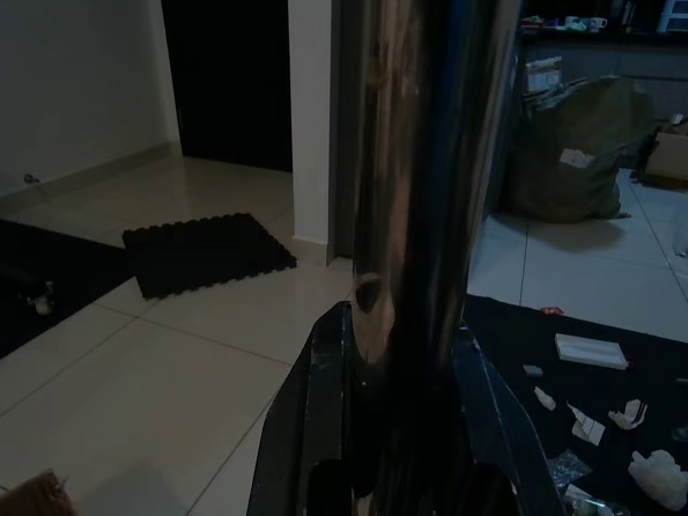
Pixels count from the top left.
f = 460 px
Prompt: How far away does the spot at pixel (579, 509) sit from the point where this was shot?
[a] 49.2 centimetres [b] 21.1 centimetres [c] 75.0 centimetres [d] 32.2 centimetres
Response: c

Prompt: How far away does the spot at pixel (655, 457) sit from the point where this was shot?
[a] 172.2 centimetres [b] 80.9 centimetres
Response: b

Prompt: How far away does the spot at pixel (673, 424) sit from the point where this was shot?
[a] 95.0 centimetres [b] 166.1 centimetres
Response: a

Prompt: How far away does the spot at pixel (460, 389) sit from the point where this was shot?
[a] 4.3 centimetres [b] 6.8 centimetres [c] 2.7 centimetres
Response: b

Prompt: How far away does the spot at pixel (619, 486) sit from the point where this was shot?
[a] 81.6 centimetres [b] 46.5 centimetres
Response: a

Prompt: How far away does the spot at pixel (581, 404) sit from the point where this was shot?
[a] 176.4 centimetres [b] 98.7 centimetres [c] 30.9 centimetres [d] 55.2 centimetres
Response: b

